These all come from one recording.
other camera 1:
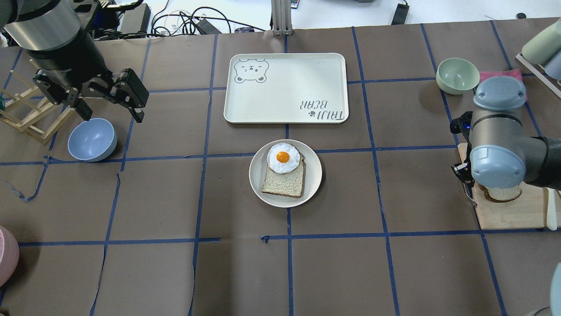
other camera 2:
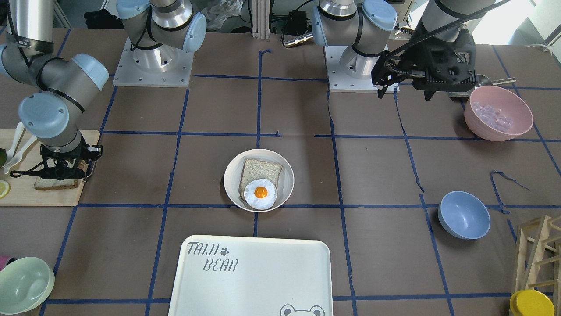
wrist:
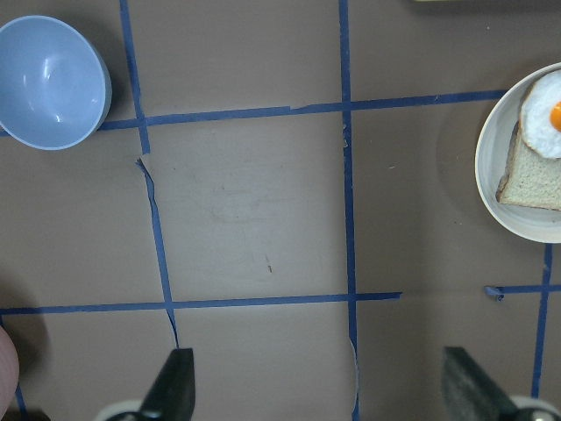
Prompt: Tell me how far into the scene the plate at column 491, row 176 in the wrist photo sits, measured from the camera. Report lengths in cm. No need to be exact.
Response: The plate at column 491, row 176 in the wrist photo has a depth from the camera of 46 cm.

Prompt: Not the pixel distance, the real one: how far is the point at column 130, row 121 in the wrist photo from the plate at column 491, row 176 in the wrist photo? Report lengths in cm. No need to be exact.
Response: Straight-line distance, the point at column 130, row 121 in the wrist photo to the plate at column 491, row 176 in the wrist photo: 42 cm.

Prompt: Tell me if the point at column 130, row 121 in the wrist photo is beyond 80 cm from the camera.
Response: No

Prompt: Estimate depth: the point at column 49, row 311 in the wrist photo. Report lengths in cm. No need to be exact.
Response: From where the picture was taken, the point at column 49, row 311 in the wrist photo is about 54 cm away.

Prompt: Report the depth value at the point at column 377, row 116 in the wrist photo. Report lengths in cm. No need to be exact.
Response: Along the camera's viewing axis, the point at column 377, row 116 in the wrist photo is 46 cm out.

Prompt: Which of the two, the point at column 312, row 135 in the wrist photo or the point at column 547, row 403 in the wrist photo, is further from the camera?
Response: Of the pair the point at column 312, row 135 in the wrist photo and the point at column 547, row 403 in the wrist photo, the one farther out is the point at column 547, row 403 in the wrist photo.

